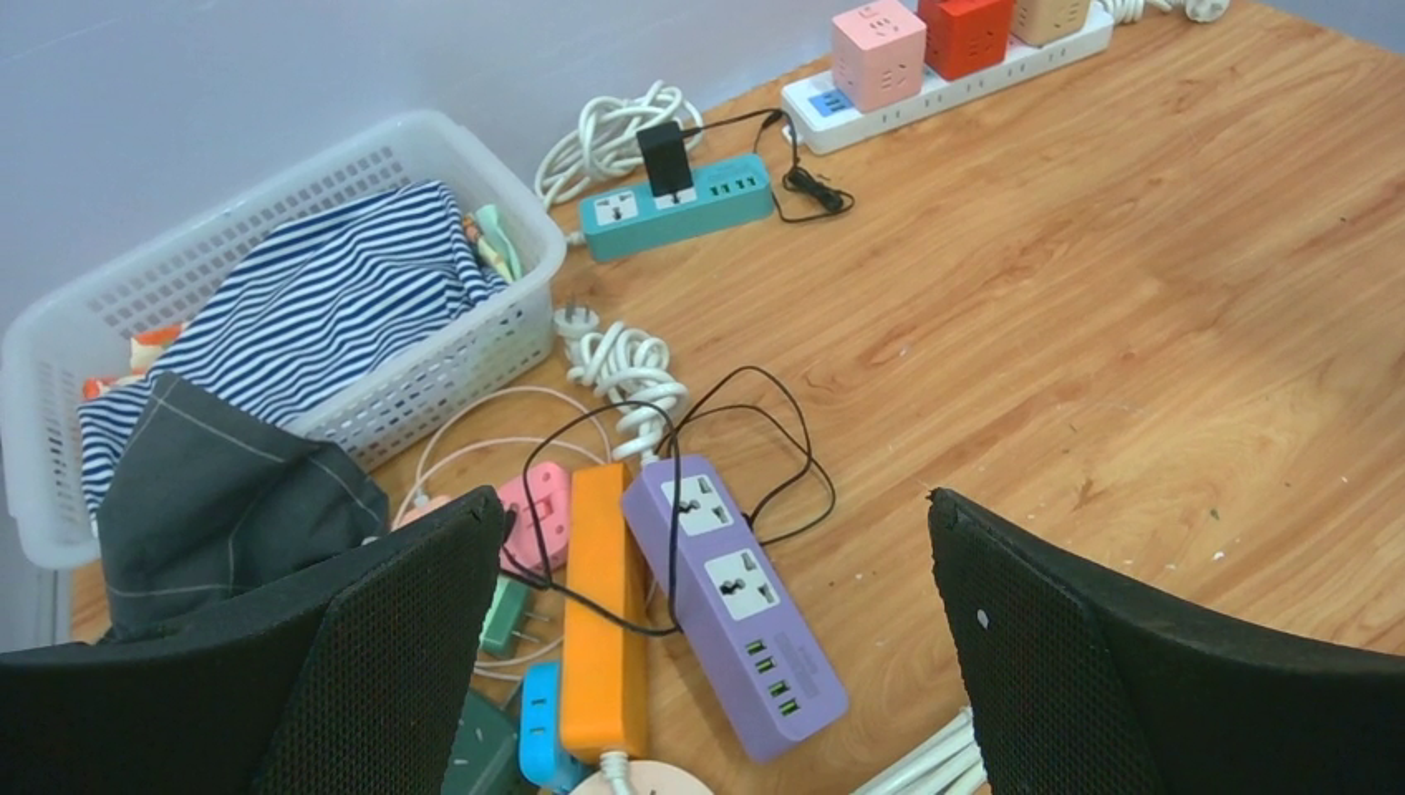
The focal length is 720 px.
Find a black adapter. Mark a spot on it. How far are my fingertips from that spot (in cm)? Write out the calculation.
Where the fingertips would meet: pixel (711, 494), depth ≈ 14.9 cm
Black adapter: pixel (660, 139), depth ≈ 55.5 cm
Ahead = object depth - fingertip depth = 55.5 - 14.9 = 40.6 cm
Right of the fingertips ≈ -4.2 cm
Down from the fingertips ≈ -22.4 cm
Straight-line distance = √(ahead² + right² + down²) = √(40.6² + (-4.2)² + (-22.4)²) = 46.6 cm
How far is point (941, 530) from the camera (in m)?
0.138
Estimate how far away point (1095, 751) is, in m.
0.080
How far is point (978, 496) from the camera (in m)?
0.431
